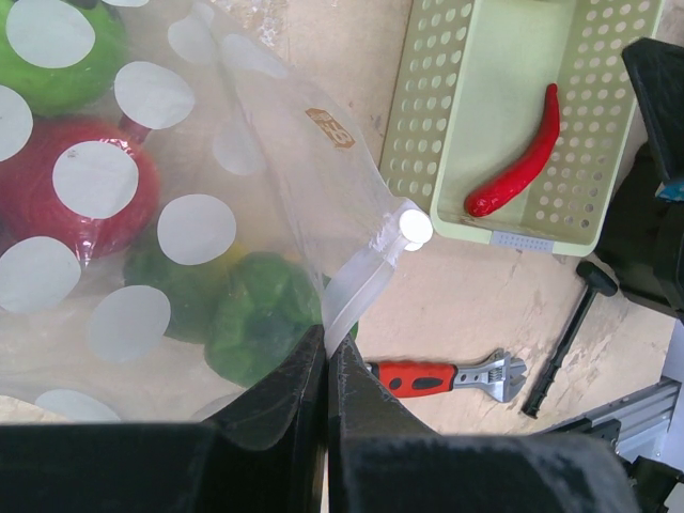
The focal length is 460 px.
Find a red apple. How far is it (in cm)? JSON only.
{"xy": [32, 208], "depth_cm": 17.6}
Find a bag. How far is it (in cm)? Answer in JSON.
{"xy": [79, 289], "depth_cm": 18.0}
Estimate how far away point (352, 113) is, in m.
0.353
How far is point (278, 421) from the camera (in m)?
0.075
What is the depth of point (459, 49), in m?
0.305
